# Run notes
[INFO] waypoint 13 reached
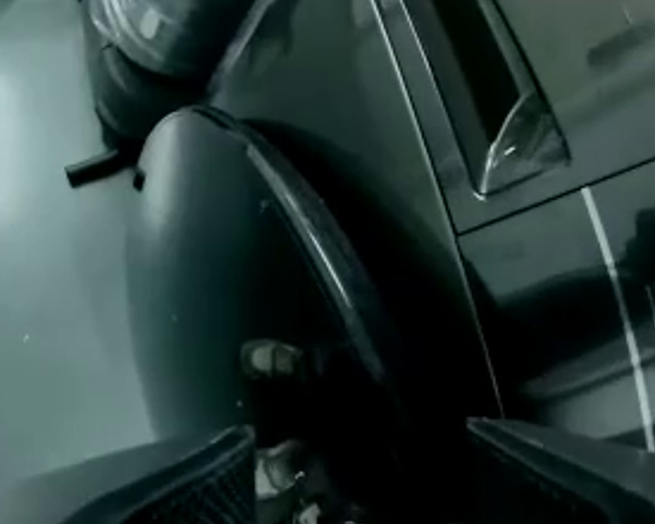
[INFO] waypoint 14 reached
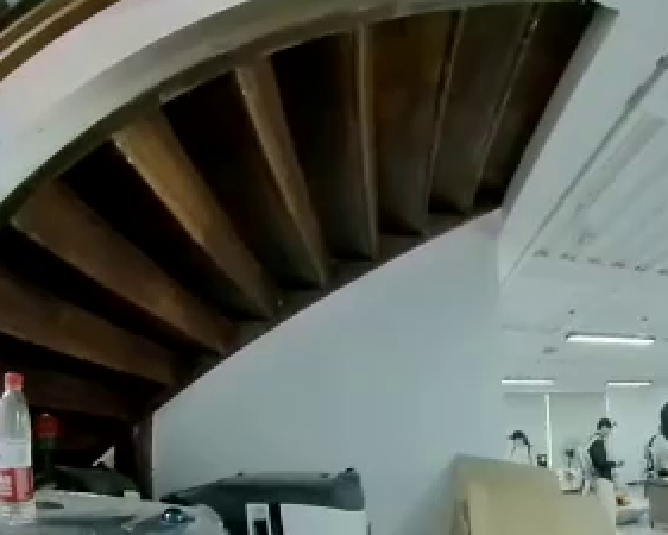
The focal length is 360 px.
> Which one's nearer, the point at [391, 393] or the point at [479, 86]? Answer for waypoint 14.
The point at [479, 86].
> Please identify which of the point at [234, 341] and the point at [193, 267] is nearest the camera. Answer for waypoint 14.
It's the point at [193, 267].
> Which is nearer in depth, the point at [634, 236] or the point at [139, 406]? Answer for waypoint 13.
The point at [634, 236] is closest.
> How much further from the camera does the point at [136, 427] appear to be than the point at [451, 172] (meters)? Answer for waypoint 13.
Just about 0.477 m.
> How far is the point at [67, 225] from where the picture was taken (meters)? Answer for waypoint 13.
I'd estimate 0.650 m.
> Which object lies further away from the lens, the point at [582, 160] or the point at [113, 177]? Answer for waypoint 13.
The point at [113, 177] is deeper.
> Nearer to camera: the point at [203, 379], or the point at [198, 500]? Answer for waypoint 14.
The point at [198, 500] is in front.
